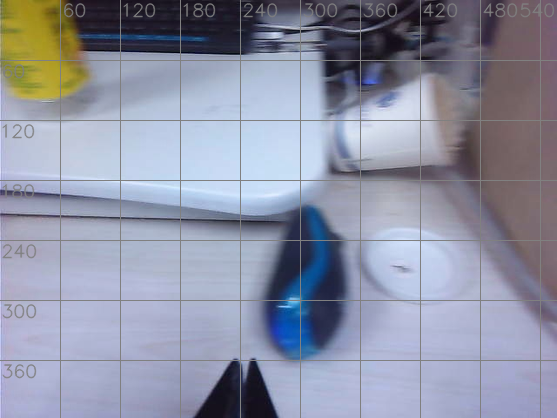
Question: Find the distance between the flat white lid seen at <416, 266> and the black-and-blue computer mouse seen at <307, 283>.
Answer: 110 mm

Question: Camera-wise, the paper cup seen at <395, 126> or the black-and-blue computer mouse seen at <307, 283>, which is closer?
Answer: the black-and-blue computer mouse

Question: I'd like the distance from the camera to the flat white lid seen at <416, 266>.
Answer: 282 mm

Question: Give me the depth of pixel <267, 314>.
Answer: 208 mm

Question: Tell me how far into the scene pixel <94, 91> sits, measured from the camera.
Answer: 379 mm

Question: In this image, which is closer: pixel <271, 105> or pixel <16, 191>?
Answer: pixel <16, 191>

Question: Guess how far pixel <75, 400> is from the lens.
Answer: 218 mm

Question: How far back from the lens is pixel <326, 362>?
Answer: 231 mm

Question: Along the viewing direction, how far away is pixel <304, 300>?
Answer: 204 mm

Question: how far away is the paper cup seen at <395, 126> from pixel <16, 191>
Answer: 295 mm

